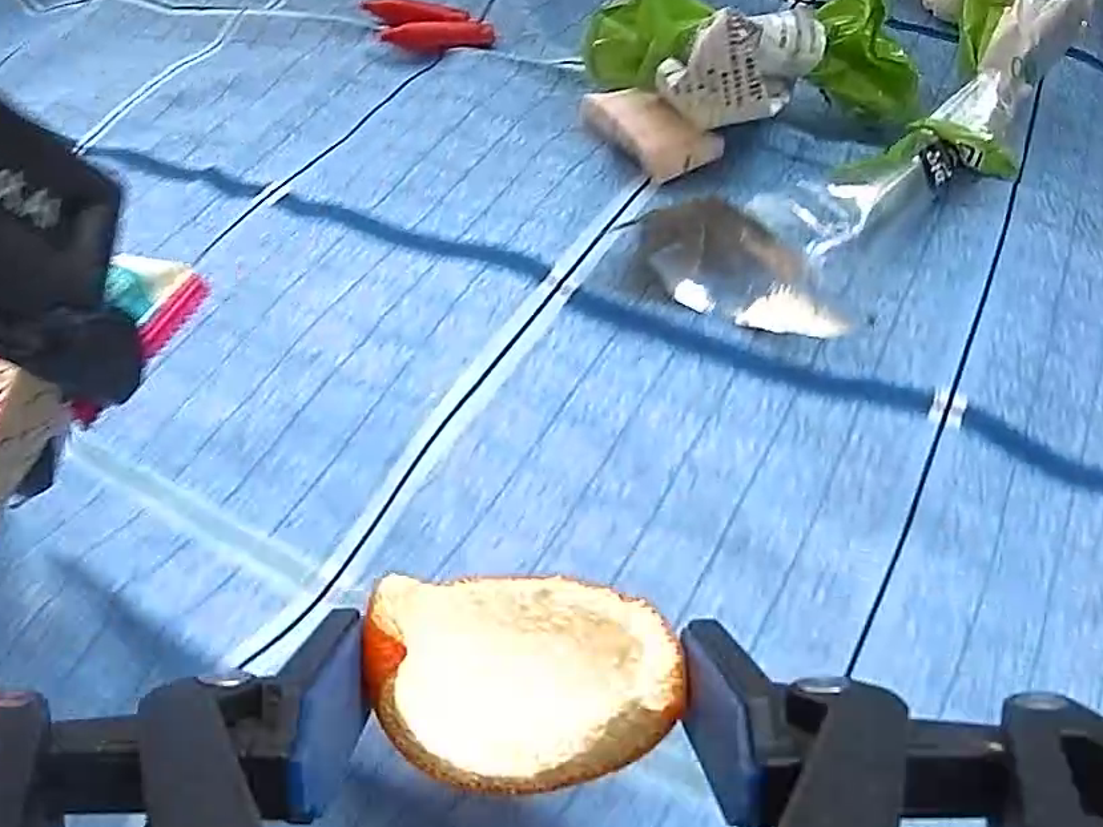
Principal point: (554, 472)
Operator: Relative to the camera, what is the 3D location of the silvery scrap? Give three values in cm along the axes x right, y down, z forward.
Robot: (5.4, -3.7, 26.0)
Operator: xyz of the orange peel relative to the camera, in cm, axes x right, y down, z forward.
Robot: (0.0, 3.6, 11.5)
